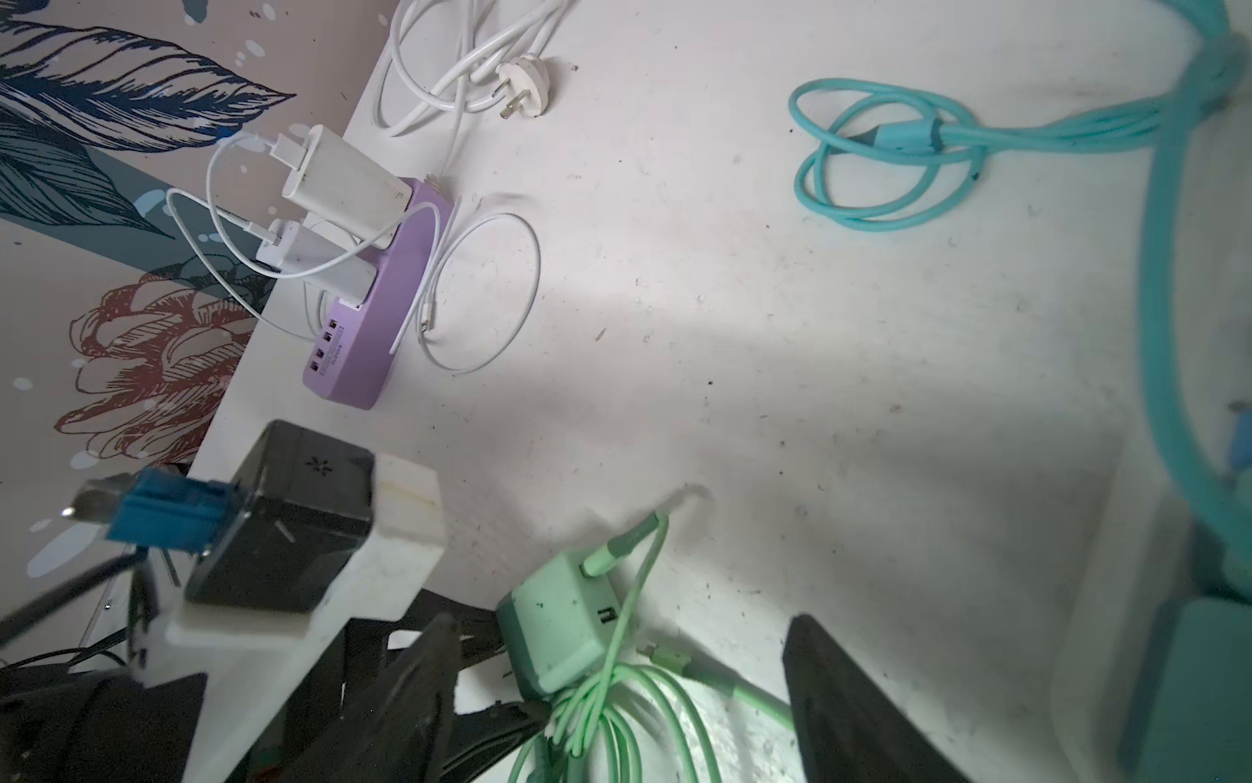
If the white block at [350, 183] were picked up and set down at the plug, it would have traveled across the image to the right.
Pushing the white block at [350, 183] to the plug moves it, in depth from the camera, closer
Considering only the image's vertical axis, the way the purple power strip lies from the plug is up.
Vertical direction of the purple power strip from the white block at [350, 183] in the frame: down
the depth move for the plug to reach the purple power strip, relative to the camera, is farther
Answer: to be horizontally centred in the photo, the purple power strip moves right.
